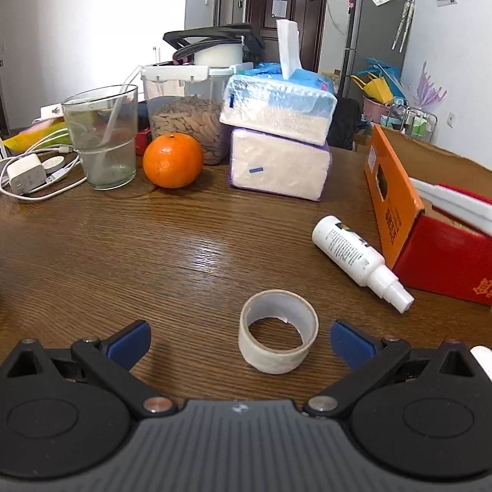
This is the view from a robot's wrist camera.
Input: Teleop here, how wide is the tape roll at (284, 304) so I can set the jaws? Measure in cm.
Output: Looks like 4.3 cm.
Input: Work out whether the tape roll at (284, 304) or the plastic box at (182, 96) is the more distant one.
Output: The farther one is the plastic box.
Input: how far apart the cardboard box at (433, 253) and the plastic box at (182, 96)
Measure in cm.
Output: That's roughly 29.6 cm.
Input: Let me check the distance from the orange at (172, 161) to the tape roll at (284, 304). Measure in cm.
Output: I get 18.2 cm.
